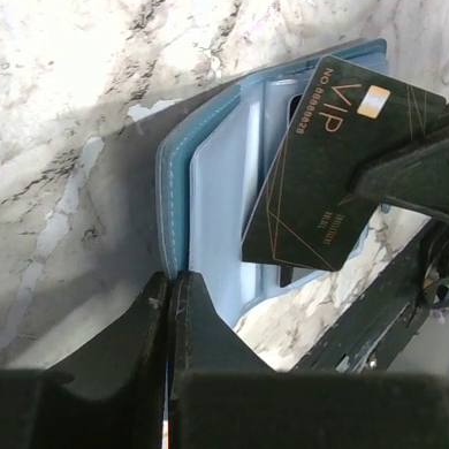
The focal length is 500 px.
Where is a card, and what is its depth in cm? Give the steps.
Position in the image: (364, 113)
Edges: (305, 266), (384, 75)
Apparent span = sqrt((384 - 305)^2 + (266 - 75)^2) = 207 px
Actual span: about 7.9 cm
Depth = focal length * actual span / apparent span = 500 * 7.9 / 207 = 19.1 cm
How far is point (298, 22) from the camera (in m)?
0.189
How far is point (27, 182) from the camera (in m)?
0.124
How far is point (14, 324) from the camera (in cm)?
13.4
